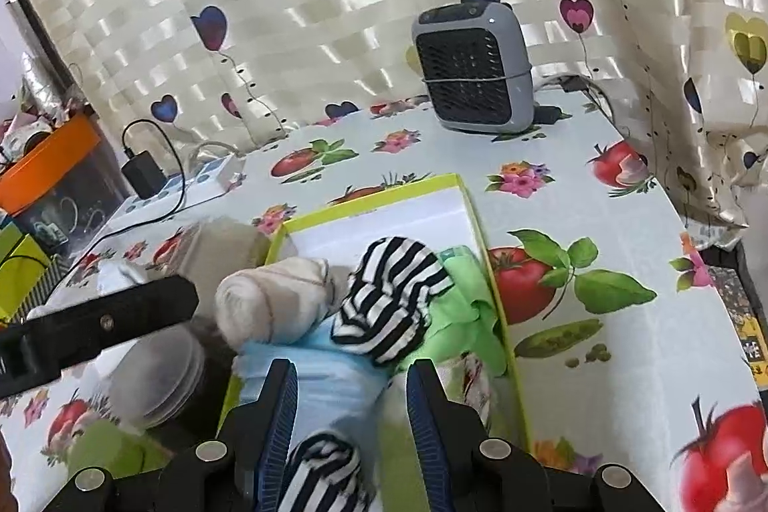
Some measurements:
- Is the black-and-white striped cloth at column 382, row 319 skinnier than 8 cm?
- yes
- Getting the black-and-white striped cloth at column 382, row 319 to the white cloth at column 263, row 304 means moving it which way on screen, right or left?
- left
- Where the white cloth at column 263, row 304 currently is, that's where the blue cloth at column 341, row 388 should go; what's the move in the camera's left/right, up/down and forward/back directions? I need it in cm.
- left by 4 cm; up by 4 cm; forward by 3 cm
